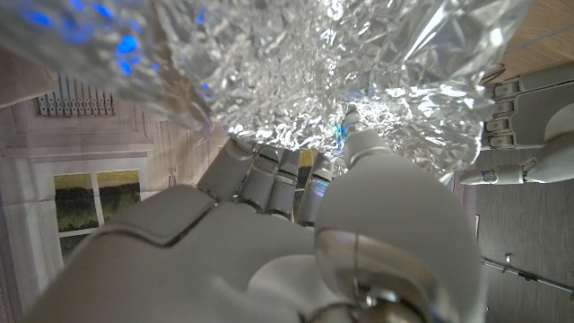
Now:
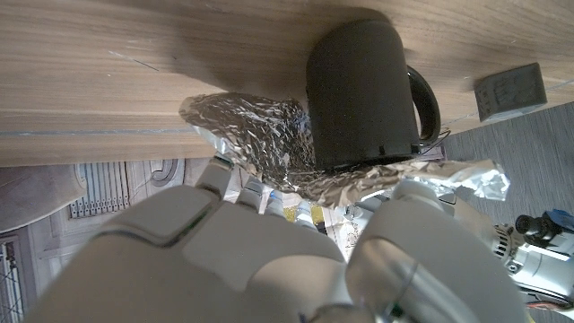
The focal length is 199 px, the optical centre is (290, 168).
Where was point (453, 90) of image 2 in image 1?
out of view
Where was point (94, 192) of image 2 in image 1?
[68, 88]
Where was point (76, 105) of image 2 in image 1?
out of view
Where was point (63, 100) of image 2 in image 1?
out of view
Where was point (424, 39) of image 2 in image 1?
out of view
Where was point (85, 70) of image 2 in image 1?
out of view
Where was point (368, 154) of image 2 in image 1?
moved
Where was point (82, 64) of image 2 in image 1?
out of view
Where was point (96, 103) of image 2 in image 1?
out of view
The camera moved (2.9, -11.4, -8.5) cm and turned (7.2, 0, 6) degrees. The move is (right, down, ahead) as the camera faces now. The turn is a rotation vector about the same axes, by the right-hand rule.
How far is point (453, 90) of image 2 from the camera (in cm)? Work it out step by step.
In image 1: out of view, so can't triangulate
Depth by eye: about 32.7 cm
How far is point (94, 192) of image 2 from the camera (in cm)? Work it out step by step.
In image 1: (68, 88)
Lens distortion: small, but non-square pixels can throw off triangulation
Depth by eye: about 53.7 cm
